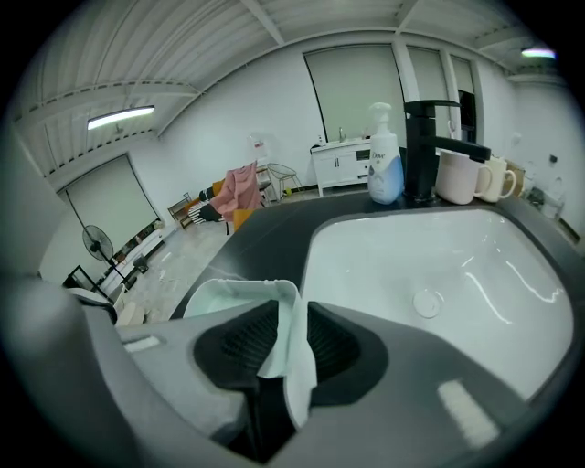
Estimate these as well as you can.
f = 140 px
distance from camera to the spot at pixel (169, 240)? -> about 108.7 in
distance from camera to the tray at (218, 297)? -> about 5.2 in
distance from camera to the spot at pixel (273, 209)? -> about 13.5 in
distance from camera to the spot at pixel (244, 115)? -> about 81.1 in
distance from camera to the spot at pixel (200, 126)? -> about 88.0 in
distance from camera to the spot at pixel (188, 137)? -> about 94.6 in
